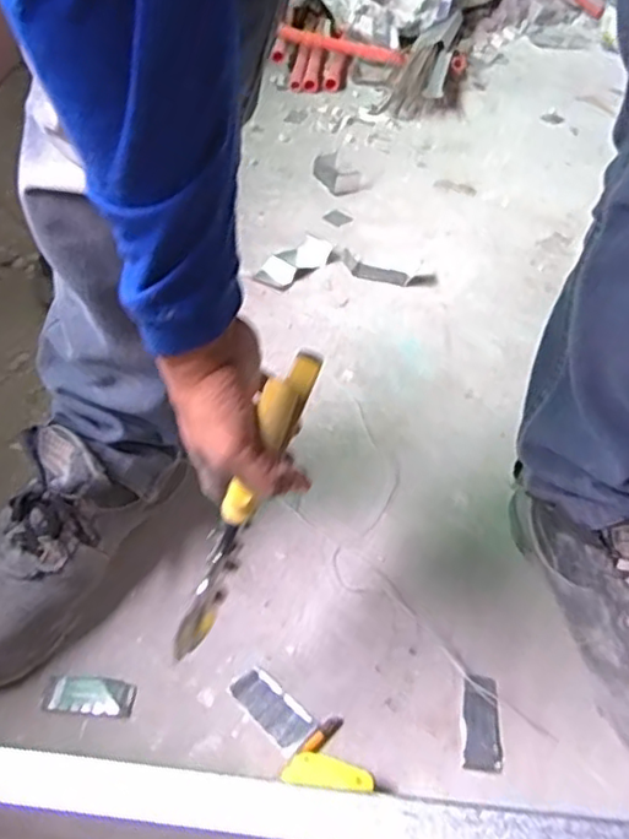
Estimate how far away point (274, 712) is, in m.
0.593
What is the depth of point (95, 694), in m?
0.595
